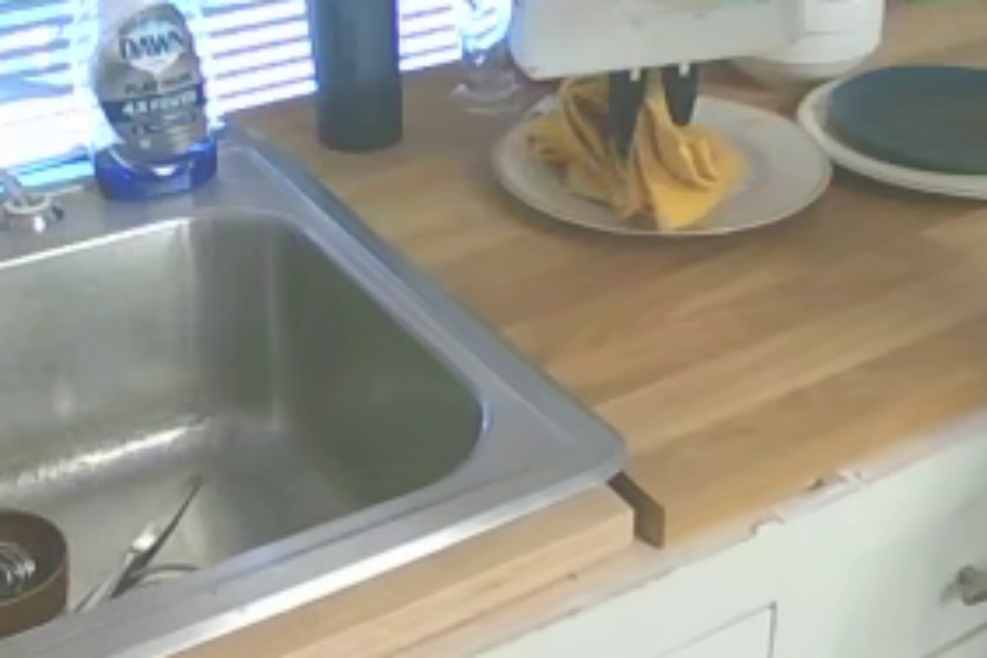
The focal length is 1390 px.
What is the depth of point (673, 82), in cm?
97.0
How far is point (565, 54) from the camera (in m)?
0.93
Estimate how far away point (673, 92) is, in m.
0.97
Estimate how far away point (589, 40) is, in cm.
93.1
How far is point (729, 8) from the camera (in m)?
0.94
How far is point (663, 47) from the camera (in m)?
0.94
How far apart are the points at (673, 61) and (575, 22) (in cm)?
8.4
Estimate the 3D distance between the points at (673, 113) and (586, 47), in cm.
9.4
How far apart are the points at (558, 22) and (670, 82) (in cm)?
10.3
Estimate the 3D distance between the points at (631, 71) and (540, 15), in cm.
8.6
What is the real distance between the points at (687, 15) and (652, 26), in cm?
2.5
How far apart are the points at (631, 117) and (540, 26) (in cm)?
10.8
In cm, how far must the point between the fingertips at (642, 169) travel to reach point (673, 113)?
5.4
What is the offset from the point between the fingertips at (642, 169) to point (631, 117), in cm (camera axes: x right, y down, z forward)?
-1.3, -3.7, -3.9
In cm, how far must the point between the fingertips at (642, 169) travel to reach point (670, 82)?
7.8
